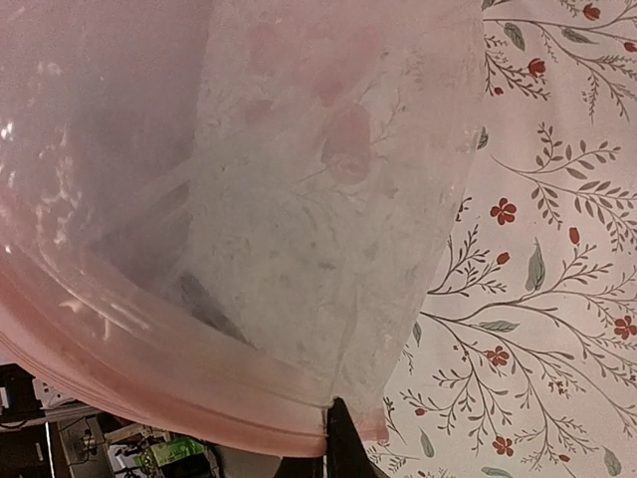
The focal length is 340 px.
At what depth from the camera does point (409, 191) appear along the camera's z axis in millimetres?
222

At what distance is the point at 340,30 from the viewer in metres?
0.217

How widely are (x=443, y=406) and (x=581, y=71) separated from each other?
0.824 ft

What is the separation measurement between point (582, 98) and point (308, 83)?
0.587 feet

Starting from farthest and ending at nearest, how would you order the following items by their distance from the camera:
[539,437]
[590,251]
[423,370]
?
[423,370] > [539,437] > [590,251]

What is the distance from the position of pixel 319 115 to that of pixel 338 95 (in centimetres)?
2.0

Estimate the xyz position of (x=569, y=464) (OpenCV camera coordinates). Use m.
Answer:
(0.168, 0.152, 0.148)

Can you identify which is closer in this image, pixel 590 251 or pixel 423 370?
pixel 590 251

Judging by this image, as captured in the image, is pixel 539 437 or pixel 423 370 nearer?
pixel 539 437

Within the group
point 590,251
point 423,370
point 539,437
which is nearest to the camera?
point 590,251

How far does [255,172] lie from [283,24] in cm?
11.7

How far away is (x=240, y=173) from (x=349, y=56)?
115 mm

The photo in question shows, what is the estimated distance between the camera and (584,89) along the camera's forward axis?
13.8 centimetres

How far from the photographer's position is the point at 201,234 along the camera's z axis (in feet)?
0.756

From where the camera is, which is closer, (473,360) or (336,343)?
(473,360)

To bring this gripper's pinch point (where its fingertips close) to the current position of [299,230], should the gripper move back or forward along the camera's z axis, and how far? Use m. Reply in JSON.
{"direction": "forward", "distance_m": 0.142}

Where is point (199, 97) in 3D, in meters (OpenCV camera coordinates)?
(-0.087, -0.102, 0.222)

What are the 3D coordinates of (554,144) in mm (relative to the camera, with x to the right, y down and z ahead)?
(136, -53, 159)

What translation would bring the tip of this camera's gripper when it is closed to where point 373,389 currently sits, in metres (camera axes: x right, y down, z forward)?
(0.045, 0.080, 0.178)

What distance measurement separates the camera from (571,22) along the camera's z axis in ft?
0.437

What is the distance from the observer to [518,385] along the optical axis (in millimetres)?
184

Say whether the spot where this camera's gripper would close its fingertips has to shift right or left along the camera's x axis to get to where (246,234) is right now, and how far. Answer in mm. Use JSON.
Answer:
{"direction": "left", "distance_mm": 53}

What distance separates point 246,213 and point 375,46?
0.152 meters

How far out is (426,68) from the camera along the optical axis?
20.6cm

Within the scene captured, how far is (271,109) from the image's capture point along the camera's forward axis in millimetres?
225

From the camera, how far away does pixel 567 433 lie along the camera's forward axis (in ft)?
0.502

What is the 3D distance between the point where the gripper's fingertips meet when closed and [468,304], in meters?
0.156
